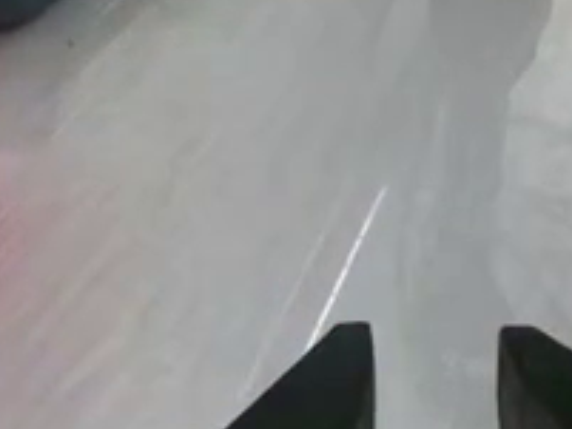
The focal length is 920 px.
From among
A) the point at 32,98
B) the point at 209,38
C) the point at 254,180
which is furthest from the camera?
the point at 209,38

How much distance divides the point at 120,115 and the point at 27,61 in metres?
0.054

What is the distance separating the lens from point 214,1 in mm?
443

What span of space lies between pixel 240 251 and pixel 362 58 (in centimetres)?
13.1

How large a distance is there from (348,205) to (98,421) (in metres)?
0.125

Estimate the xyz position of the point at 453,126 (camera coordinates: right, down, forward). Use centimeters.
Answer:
(7.2, -3.8, 39.1)

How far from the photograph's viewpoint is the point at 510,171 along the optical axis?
0.373 meters

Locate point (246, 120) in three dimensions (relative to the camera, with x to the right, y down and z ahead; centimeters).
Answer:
(-1.6, -3.9, 38.6)

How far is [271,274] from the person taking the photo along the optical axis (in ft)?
1.081

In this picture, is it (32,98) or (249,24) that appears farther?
(249,24)

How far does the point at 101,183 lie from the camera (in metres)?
0.356

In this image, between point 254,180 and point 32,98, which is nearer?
point 254,180

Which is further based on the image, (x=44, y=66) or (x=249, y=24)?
(x=249, y=24)

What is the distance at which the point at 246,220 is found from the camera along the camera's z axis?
1.138 ft

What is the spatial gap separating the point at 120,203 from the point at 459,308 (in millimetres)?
131

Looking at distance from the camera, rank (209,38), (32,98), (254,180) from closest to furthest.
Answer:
(254,180) < (32,98) < (209,38)

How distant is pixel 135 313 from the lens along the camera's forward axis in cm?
31.5

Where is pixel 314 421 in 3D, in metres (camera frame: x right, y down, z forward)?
(0.003, 0.018, 0.079)

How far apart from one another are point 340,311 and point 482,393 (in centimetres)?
5.6

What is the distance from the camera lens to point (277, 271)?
12.98 inches

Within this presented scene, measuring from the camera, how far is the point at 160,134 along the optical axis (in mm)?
377

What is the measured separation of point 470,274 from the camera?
335 mm

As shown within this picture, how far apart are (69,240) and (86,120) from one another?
0.212 feet
